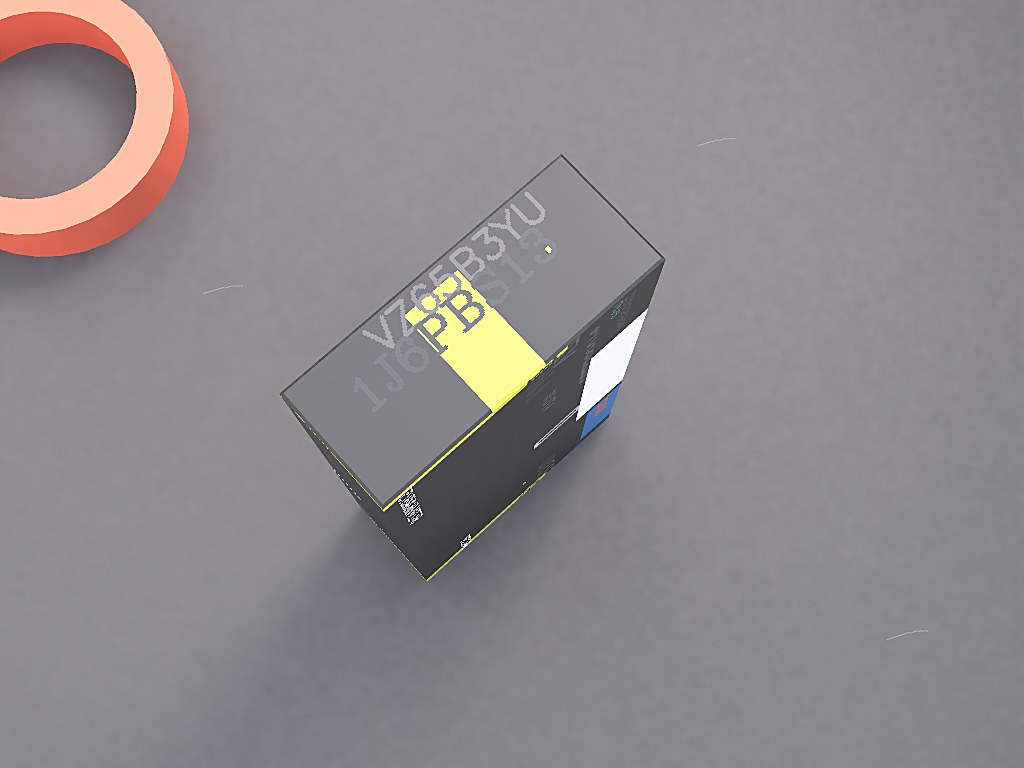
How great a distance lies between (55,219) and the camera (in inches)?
18.57

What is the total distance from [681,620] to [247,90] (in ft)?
0.861

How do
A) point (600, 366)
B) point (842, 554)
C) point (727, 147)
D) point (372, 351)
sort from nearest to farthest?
1. point (372, 351)
2. point (600, 366)
3. point (842, 554)
4. point (727, 147)

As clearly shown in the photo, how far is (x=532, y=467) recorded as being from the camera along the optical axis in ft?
1.414

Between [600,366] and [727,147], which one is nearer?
[600,366]

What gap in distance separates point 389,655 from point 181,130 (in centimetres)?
21.3

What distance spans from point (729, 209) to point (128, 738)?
0.292 metres

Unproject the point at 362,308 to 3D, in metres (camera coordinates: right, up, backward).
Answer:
(-0.056, 0.028, -0.489)

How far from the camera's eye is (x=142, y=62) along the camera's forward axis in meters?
0.487

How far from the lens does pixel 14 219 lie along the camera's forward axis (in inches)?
18.57

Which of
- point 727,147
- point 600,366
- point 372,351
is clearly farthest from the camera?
point 727,147

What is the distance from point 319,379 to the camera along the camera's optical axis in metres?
0.301

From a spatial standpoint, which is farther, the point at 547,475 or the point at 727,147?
the point at 727,147

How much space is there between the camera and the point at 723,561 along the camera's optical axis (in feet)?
1.533

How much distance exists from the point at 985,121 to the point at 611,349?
23.8 cm

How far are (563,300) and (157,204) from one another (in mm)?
248

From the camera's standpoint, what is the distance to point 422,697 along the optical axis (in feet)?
1.494

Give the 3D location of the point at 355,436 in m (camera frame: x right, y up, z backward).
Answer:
(-0.036, -0.012, -0.298)

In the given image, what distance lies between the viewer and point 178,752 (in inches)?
17.73

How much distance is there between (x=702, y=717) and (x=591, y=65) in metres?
0.252

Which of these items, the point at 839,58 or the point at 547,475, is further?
the point at 839,58

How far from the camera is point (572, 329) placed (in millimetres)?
305

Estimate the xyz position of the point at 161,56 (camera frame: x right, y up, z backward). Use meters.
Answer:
(-0.131, 0.123, -0.488)
